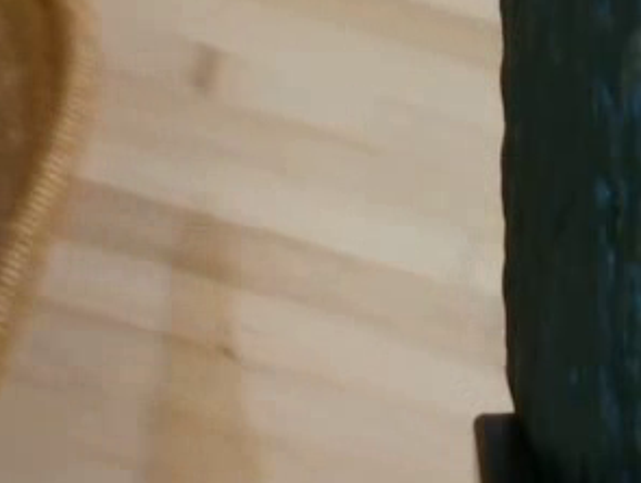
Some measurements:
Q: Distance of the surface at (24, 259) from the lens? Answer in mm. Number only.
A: 364
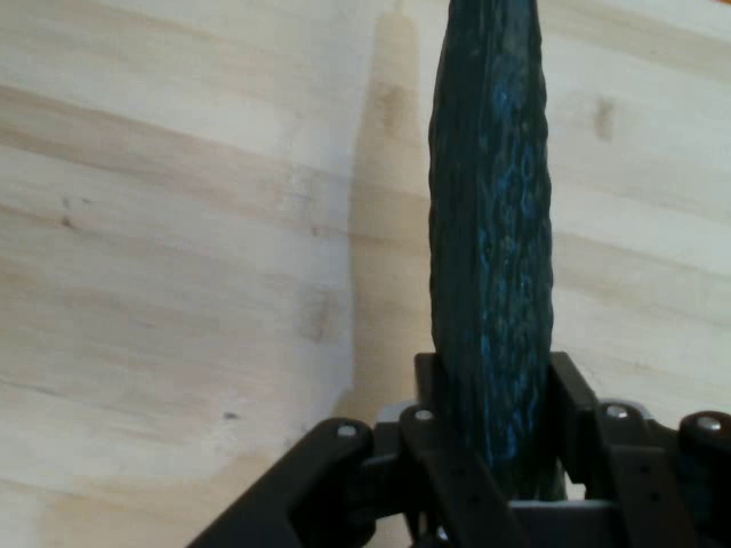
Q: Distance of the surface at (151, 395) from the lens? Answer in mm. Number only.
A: 264
